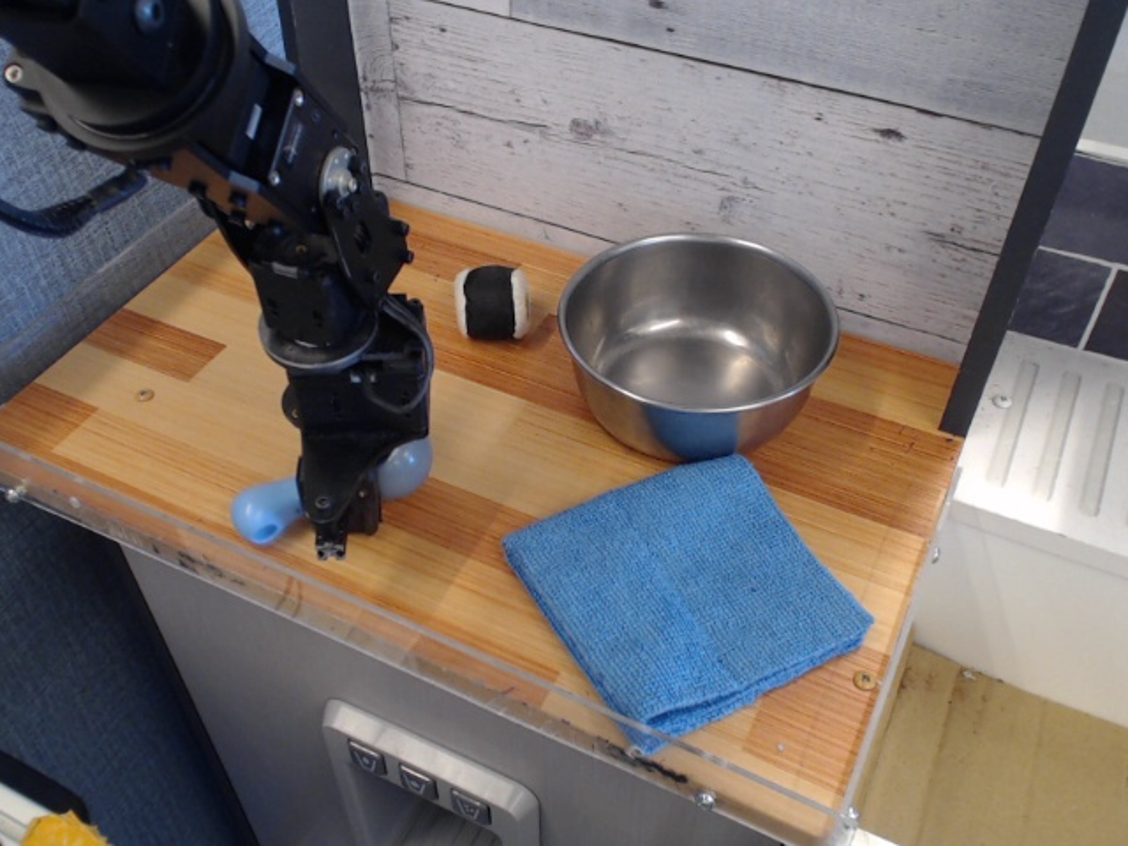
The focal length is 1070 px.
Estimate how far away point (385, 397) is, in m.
0.376
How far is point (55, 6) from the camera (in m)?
0.196
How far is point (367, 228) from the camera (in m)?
0.330
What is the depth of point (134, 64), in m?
0.214
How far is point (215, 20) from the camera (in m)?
0.228
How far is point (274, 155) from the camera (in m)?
0.277
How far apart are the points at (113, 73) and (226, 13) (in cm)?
3.3
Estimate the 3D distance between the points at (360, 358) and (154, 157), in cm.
12.9
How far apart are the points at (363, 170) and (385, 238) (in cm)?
3.3
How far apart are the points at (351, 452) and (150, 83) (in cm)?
18.4
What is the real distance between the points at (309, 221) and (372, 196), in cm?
2.8
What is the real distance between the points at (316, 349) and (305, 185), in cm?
7.5
